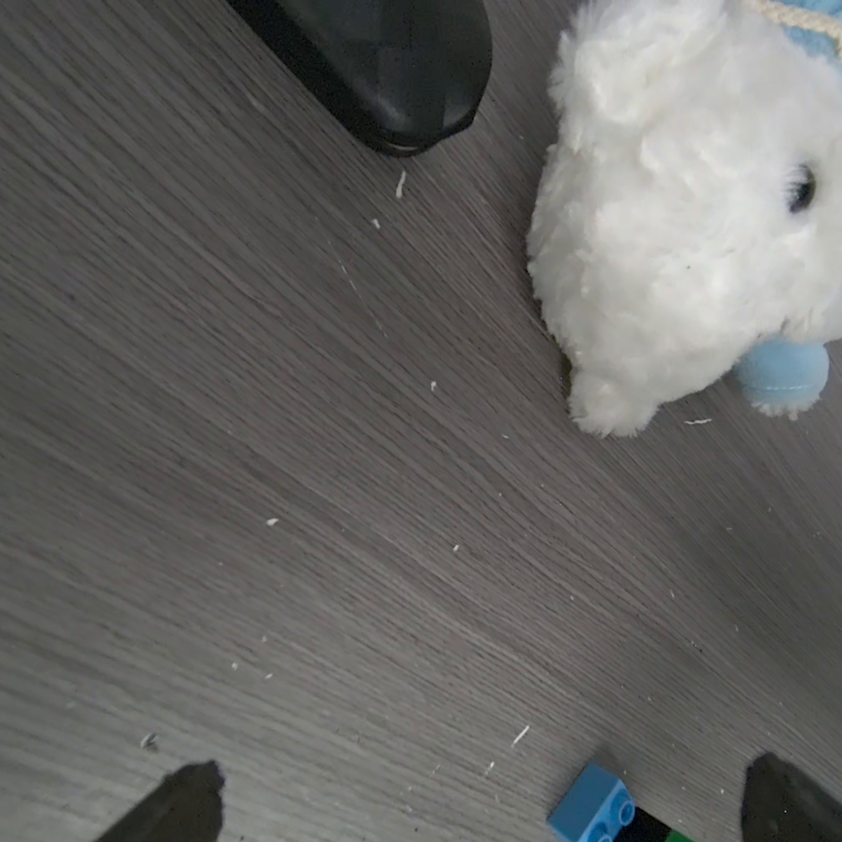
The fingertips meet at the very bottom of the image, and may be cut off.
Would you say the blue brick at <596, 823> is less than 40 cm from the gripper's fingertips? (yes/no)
yes
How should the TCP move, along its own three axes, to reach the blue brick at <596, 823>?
5.0 cm to the right; 13.2 cm down; 8.3 cm forward
